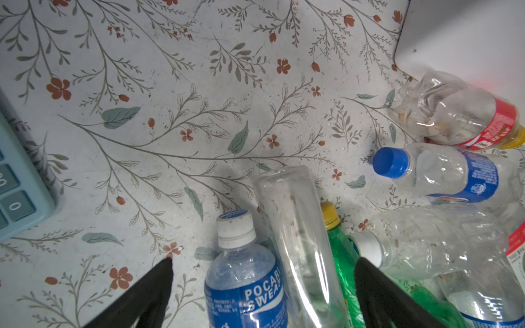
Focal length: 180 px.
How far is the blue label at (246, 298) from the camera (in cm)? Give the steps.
Real size ≈ 5.8 cm
Opposite edges: (206, 304), (283, 293)
Size in the image = √((283 − 206)² + (304 − 293)²) = 78 px
Depth = focal length × real size ÷ size in the image = 180 × 5.8 ÷ 78 = 13.4 cm
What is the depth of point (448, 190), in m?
0.191
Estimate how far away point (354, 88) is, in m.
0.223
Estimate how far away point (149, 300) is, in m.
0.077
